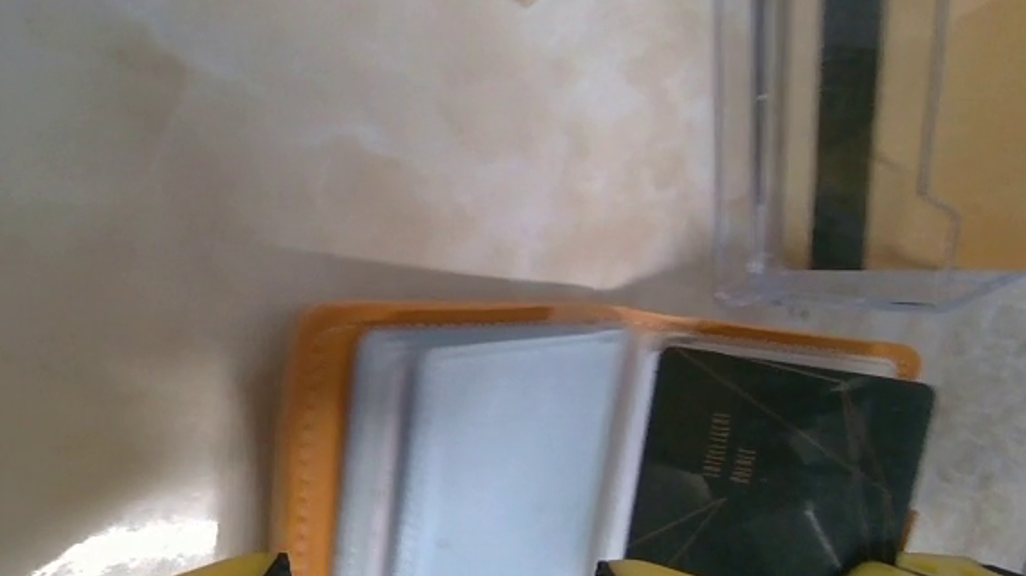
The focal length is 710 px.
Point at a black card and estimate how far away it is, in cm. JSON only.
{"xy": [774, 472], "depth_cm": 15.1}
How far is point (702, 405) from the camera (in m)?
0.155
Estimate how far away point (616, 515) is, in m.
0.159
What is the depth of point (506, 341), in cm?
12.1
